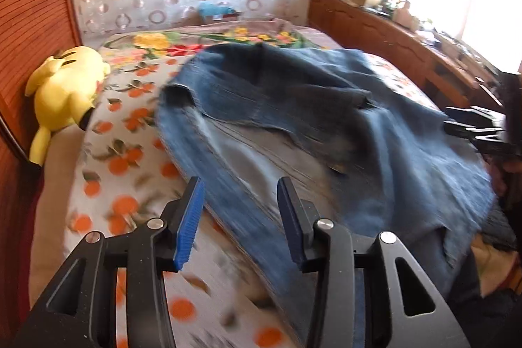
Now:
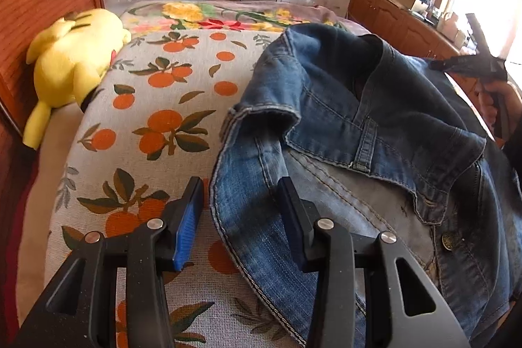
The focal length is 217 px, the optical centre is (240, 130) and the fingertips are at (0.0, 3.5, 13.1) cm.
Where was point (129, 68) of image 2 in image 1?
[116, 88]
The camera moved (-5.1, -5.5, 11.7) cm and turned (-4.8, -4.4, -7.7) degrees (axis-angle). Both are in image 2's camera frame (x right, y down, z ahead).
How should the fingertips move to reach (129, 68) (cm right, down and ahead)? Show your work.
Match in image 1: (116, 88)
Lens distortion: too large to triangulate
Depth by eye ≈ 20.1 cm
Right of the camera ≈ -11.7 cm
Down from the camera ≈ -6.5 cm
Offset = (right, down, depth) - fingertips = (-11.7, -6.5, 20.1) - (0.0, 3.5, 13.1) = (-11.7, -10.0, 7.0) cm
Would the fingertips close on that exact spot? no
